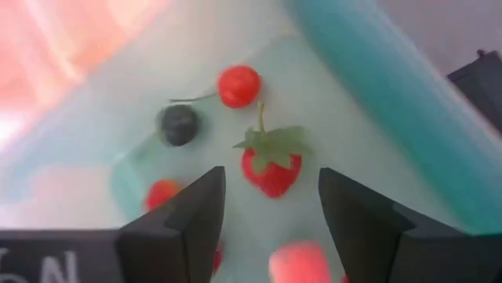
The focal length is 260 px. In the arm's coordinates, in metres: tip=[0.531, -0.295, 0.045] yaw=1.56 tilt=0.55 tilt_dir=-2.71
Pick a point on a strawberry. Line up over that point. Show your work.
Strawberry: at (274, 148)
Where the gripper would land: (285, 182)
Gap right in the image ≈ -0.004 m
Gap up in the image ≈ 0.019 m
Image right, in the arm's axes = (cos(yaw), sin(yaw)) = (cos(1.56), sin(1.56)) = (0.011, 1.000)
Image up, in the arm's axes = (-sin(yaw), cos(yaw)) = (-1.000, 0.011)
Move = gap right · image right + gap up · image up = -0.004 · (0.011, 1.000) + 0.019 · (-1.000, 0.011) = (-0.019, -0.004) m
New position = tip + move = (0.531, -0.295) + (-0.019, -0.004) = (0.512, -0.299) m
Length of the move = √((-0.019)² + (-0.004)²) = 0.019 m
Lined up to begin with (within 0.02 m)? 0.019 < 0.02, so yes
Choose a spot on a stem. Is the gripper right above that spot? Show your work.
Stem: at (260, 102)
Where the gripper would land: (285, 182)
Gap right in the image ≈ -0.017 m
Gap up in the image ≈ 0.050 m
Image right, in the arm's axes = (cos(yaw), sin(yaw)) = (cos(1.56), sin(1.56)) = (0.011, 1.000)
Image up, in the arm's axes = (-sin(yaw), cos(yaw)) = (-1.000, 0.011)
Move = gap right · image right + gap up · image up = -0.017 · (0.011, 1.000) + 0.050 · (-1.000, 0.011) = (-0.050, -0.016) m
New position = tip + move = (0.531, -0.295) + (-0.050, -0.016) = (0.481, -0.311) m
Length of the move = √((-0.050)² + (-0.016)²) = 0.052 m
Lined up (within 0.02 m)? 0.052 ≥ 0.02, so no
